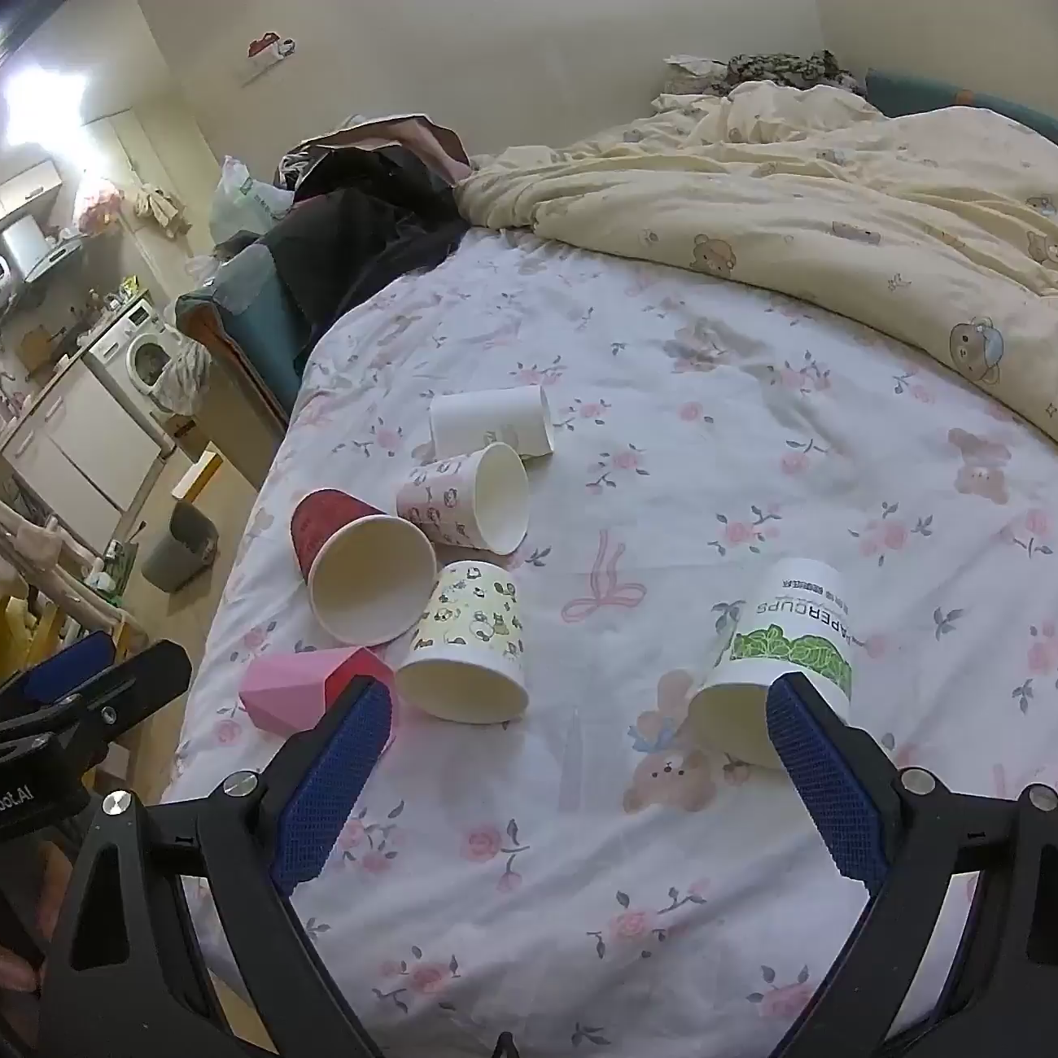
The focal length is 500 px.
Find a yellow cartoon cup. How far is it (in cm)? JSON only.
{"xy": [468, 642], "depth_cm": 22.9}
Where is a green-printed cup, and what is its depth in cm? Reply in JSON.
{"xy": [786, 651], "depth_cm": 18.0}
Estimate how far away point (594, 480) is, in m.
0.349
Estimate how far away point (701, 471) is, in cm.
33.2
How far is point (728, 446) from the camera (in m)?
0.339
